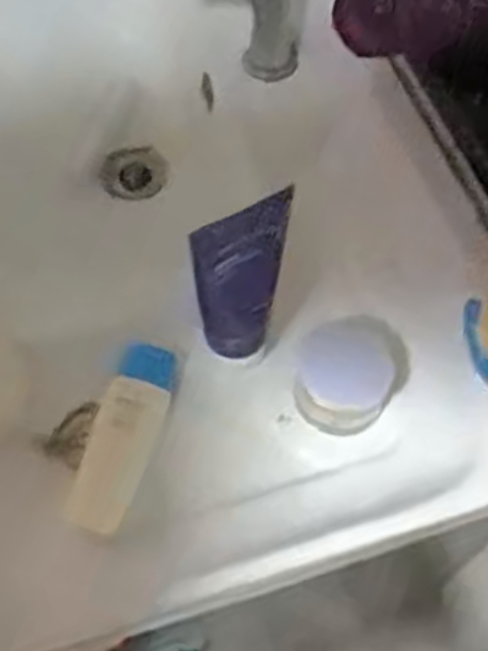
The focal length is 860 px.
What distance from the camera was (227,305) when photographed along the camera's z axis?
596 mm

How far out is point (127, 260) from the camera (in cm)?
95.1

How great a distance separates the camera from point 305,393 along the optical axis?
2.071 ft

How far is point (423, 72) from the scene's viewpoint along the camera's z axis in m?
0.398

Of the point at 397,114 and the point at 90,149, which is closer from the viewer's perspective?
the point at 397,114

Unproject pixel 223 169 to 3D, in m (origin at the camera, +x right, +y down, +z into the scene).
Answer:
(-0.021, -0.157, 0.859)

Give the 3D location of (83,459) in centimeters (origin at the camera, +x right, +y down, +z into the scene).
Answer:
(-11.5, 9.5, 62.9)

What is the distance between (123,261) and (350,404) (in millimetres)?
411

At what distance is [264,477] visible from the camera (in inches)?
25.42

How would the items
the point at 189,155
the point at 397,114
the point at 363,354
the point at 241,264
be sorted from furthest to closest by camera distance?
the point at 189,155 → the point at 397,114 → the point at 363,354 → the point at 241,264

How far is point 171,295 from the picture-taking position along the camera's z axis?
3.128ft

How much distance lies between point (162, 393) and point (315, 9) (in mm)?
391

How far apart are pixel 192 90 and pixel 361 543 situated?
0.491m

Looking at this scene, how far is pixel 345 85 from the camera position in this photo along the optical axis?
2.627 ft

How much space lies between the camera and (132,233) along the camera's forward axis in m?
0.931

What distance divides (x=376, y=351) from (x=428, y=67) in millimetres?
291

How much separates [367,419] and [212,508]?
0.126m

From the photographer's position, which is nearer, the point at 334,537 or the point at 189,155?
the point at 334,537

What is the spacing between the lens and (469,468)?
59.6cm

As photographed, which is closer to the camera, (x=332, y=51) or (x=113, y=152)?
(x=332, y=51)

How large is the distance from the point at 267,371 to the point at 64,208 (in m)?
0.403

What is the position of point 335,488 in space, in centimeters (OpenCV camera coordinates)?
(6.2, 11.0, 61.2)

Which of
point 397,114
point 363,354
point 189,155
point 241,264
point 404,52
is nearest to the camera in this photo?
point 404,52
